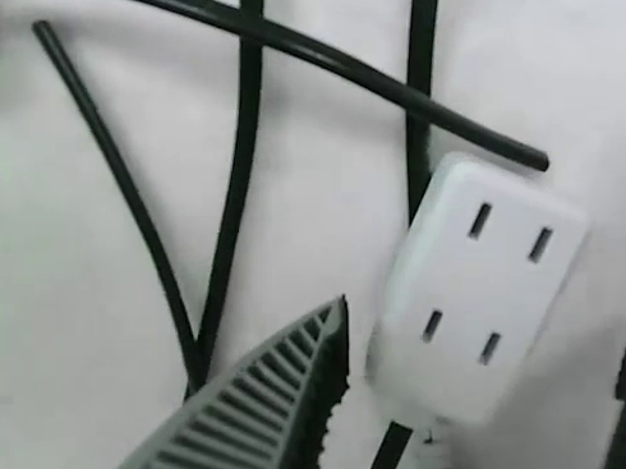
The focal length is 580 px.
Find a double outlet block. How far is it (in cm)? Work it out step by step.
Position in the image: (477, 276)
Edge pixels: (390, 270), (537, 337)
Size in pixels = sqrt((537 - 390)^2 + (337 - 270)^2) = 162 px
Physical size ≈ 3.4 cm
Distance = focal length * physical size / size in pixels = 580 * 3.4 / 162 = 12.2 cm
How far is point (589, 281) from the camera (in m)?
0.126
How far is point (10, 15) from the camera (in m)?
0.119
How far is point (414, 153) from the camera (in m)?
0.119
